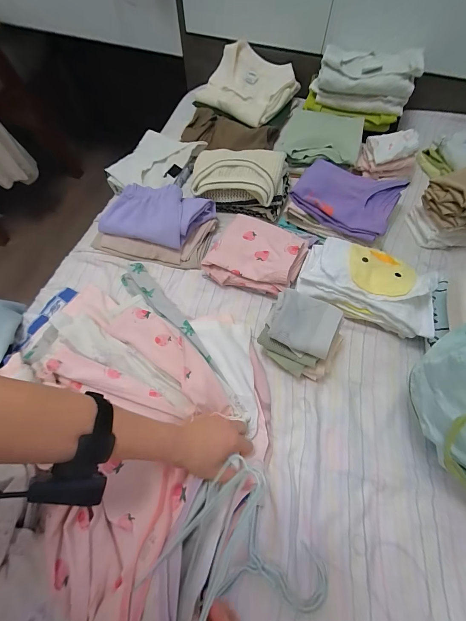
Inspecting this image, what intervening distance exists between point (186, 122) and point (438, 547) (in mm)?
1058

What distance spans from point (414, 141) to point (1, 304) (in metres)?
0.937

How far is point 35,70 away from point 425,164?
4.798 ft

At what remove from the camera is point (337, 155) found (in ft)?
2.134

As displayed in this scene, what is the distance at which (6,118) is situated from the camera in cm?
116.3

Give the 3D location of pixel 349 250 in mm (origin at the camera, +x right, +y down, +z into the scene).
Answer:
(211, -109, 509)

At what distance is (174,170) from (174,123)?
0.248 metres

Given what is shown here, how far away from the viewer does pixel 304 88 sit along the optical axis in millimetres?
781

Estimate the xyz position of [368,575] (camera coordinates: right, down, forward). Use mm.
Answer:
(179, 351, 374)

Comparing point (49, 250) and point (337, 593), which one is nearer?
point (337, 593)

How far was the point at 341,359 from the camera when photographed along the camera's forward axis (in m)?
0.503

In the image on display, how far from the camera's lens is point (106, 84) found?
1.069 m

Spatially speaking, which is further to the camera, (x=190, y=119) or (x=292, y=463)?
(x=190, y=119)

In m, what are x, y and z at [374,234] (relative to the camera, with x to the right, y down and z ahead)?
(0.273, -0.147, 0.544)

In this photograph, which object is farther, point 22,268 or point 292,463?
point 22,268

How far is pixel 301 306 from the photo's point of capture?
453mm

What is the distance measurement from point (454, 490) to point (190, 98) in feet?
3.647

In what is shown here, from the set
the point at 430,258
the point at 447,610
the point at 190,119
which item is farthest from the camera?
the point at 190,119

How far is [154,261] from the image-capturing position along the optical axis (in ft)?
2.002

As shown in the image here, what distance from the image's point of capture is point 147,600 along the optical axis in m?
0.313

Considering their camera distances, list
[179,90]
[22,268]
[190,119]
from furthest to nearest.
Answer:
[22,268]
[179,90]
[190,119]

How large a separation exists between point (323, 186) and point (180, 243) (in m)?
0.326

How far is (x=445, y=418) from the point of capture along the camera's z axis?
345mm
